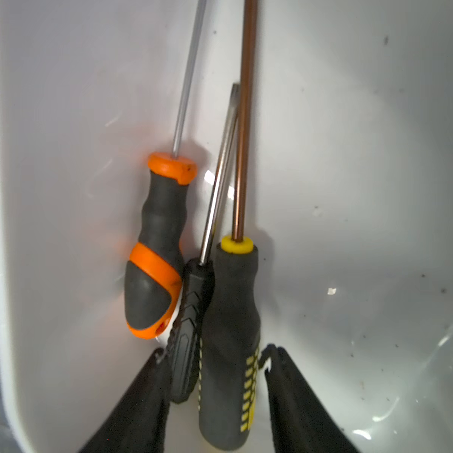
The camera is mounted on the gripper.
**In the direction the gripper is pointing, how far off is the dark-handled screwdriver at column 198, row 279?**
The along-axis distance from the fingertips to the dark-handled screwdriver at column 198, row 279 works out to 1.1in.

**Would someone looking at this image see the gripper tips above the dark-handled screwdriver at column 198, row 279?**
No.

